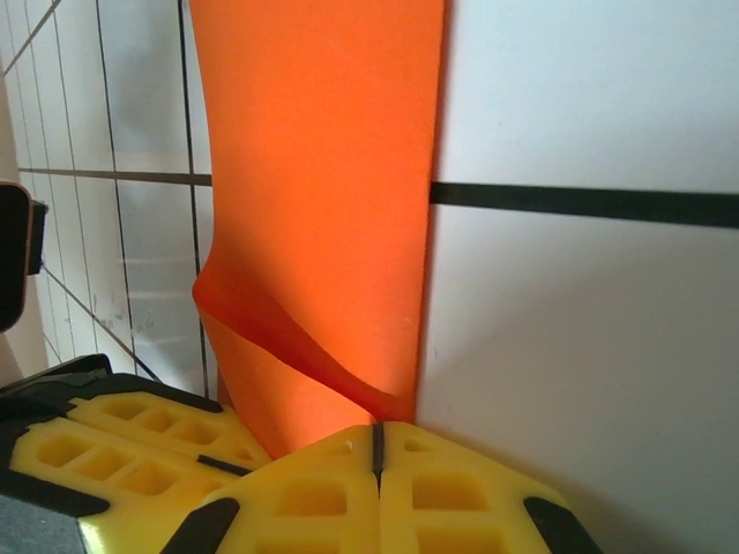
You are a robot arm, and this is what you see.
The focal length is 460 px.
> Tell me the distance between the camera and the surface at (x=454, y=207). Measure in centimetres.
Roughly 8.0 cm.
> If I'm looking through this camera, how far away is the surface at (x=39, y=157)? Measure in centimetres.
Roughly 40.1 cm from the viewpoint.
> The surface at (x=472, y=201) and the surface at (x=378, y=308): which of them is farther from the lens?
My answer is the surface at (x=378, y=308).
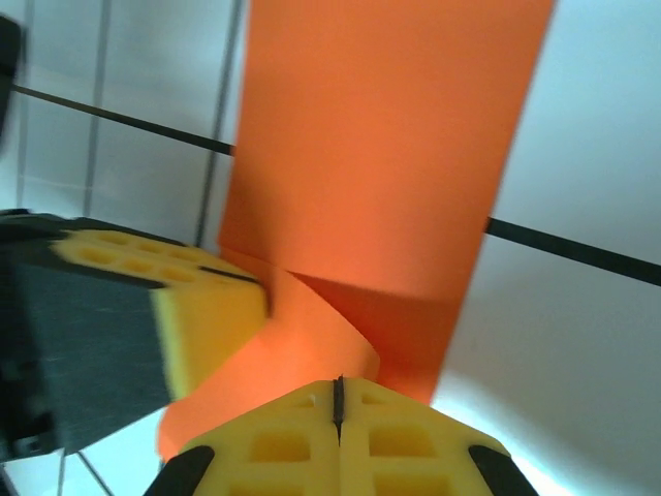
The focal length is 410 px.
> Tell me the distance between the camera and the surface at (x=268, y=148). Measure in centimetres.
Roughly 14.1 cm.
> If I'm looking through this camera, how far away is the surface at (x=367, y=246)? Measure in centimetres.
Roughly 12.0 cm from the viewpoint.
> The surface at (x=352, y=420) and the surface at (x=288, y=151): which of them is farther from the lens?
My answer is the surface at (x=288, y=151).
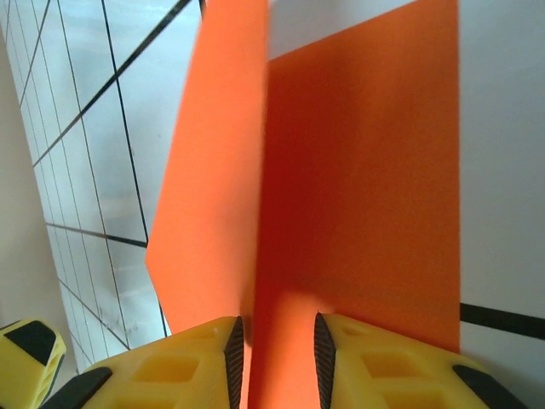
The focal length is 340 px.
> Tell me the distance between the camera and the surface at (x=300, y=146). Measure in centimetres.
Roughly 9.0 cm.
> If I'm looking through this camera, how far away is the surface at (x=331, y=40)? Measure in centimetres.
Roughly 7.8 cm from the viewpoint.
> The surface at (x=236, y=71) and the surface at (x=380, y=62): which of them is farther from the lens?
My answer is the surface at (x=236, y=71).
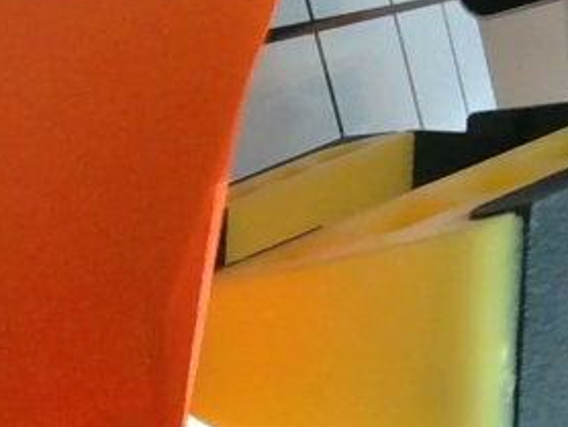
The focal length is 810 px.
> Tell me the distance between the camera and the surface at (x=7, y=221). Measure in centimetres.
Roughly 10.9 cm.
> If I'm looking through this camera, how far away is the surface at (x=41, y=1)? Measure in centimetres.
Roughly 12.5 cm from the viewpoint.
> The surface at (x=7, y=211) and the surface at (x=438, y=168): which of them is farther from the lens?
My answer is the surface at (x=438, y=168).
